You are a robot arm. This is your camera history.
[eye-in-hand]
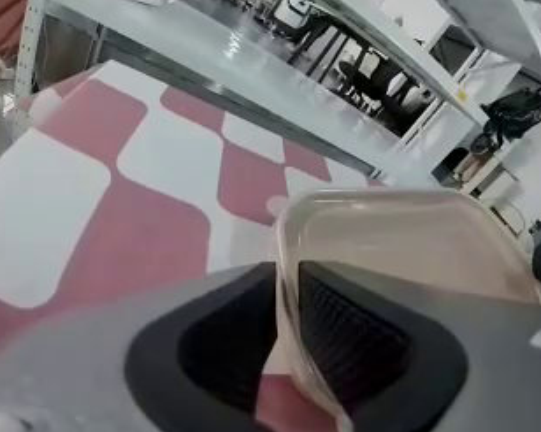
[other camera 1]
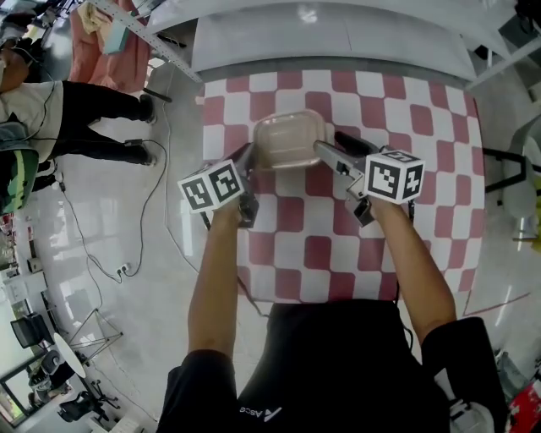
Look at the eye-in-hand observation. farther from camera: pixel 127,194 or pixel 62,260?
Pixel 127,194.
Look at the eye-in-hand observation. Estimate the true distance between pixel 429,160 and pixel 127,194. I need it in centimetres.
200.2 cm.
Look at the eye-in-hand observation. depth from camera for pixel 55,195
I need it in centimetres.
12.0 cm.
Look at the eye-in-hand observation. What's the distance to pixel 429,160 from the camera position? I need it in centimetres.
169.3 cm.
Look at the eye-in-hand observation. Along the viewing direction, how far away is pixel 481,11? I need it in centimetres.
78.7 cm.
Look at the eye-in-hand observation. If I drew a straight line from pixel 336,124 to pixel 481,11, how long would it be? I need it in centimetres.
96.5 cm.
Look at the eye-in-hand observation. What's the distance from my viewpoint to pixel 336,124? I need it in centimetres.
102.0 cm.
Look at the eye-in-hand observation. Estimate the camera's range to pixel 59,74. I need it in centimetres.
111.9 cm.
